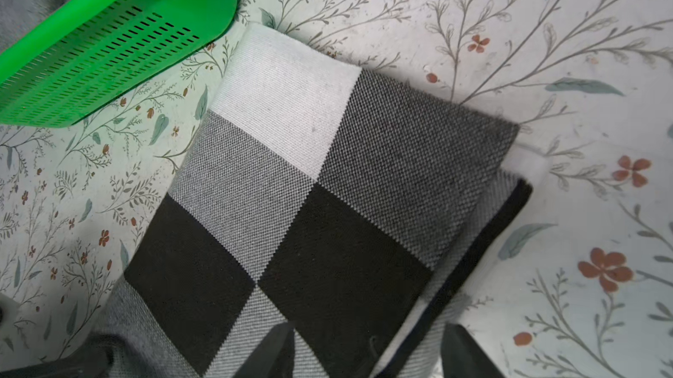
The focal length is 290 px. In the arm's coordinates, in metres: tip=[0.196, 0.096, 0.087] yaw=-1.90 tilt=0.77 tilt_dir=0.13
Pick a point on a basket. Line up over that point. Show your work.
Basket: pixel (158, 5)
Where the gripper would land: (425, 301)
Offset right in the picture: about -0.188 m
Offset up in the picture: about 0.195 m
Picture right, in the arm's axes = (cos(yaw), sin(yaw)) = (cos(-1.90), sin(-1.90)) = (-0.323, -0.946)
Picture up, in the arm's axes = (-sin(yaw), cos(yaw)) = (0.946, -0.323)
Move = offset right * picture right + offset up * picture up = -0.188 * (-0.323, -0.946) + 0.195 * (0.946, -0.323) = (0.245, 0.115) m
Goal = tip + move = (0.196, 0.096) + (0.245, 0.115) = (0.441, 0.211) m
Length of the move = sqrt(0.245^2 + 0.115^2) = 0.271 m
Already lined up (within 0.02 m)? 0.271 >= 0.02, so no
